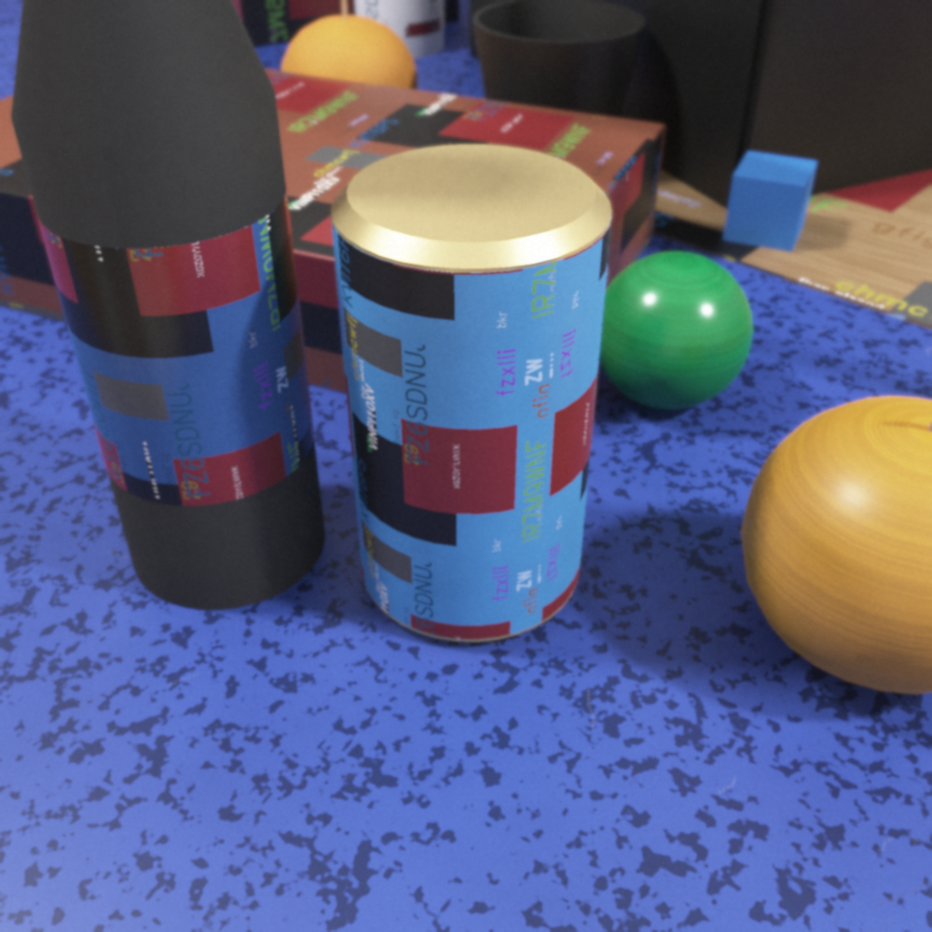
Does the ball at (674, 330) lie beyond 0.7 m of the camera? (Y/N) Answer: N
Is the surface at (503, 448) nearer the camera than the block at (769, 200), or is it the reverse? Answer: The surface at (503, 448)
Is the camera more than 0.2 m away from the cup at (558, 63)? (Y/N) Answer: Y
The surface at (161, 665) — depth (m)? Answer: 0.28 m
